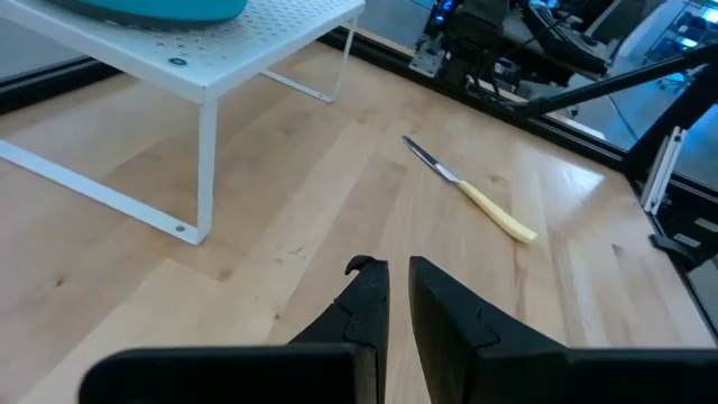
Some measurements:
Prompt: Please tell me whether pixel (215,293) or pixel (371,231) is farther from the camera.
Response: pixel (371,231)

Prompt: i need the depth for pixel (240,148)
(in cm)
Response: roughly 38.0 centimeters

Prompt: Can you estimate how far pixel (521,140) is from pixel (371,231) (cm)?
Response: roughly 40.9 centimeters

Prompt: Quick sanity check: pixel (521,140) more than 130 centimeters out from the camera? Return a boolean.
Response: false

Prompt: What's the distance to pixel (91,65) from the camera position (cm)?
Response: roughly 38.3 centimeters

